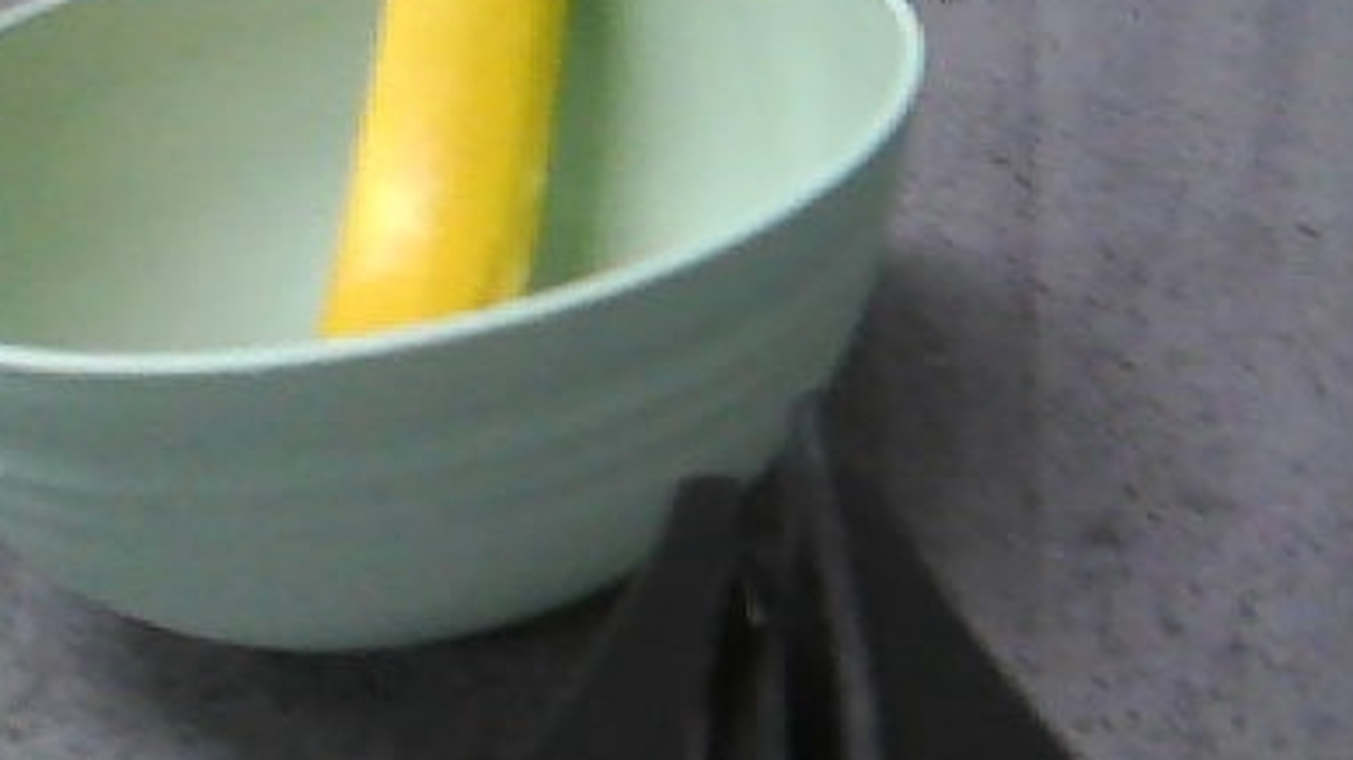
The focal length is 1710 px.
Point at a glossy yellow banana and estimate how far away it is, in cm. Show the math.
Position in the image: (451, 151)
Opposite edges: (379, 34), (557, 69)
Size in pixels = √((557 − 379)² + (69 − 34)²) = 181 px
True size ≈ 3.8 cm
Distance from the camera = focal length × true size ÷ size in pixels = 1710 × 3.8 ÷ 181 = 35.9 cm
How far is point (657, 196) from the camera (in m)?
0.40
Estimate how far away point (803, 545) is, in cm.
10.0
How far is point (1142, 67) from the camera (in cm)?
52.8
